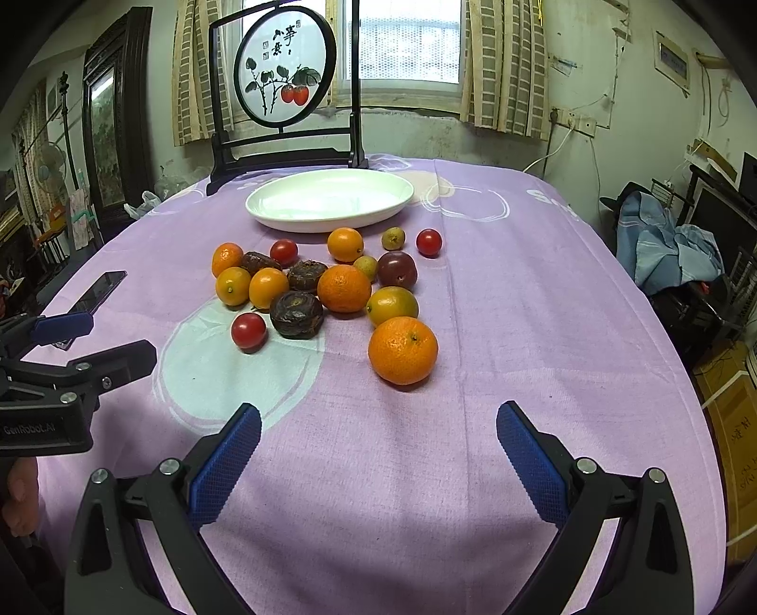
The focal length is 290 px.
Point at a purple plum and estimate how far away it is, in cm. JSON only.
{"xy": [396, 270], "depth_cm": 25.4}
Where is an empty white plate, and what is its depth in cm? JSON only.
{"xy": [330, 200], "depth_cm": 44.0}
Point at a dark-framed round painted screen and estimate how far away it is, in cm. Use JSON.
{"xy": [284, 95], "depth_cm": 44.7}
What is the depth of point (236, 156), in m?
1.128
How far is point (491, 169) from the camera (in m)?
0.585
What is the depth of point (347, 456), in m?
0.159
